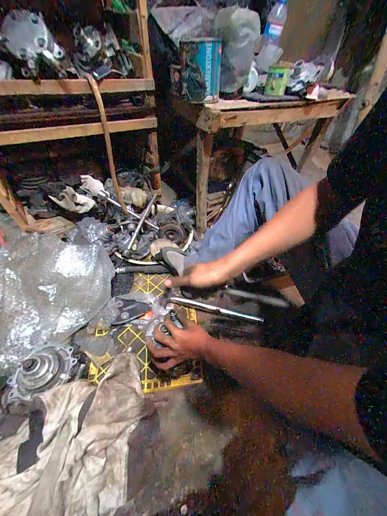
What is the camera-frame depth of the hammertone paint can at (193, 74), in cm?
55.7
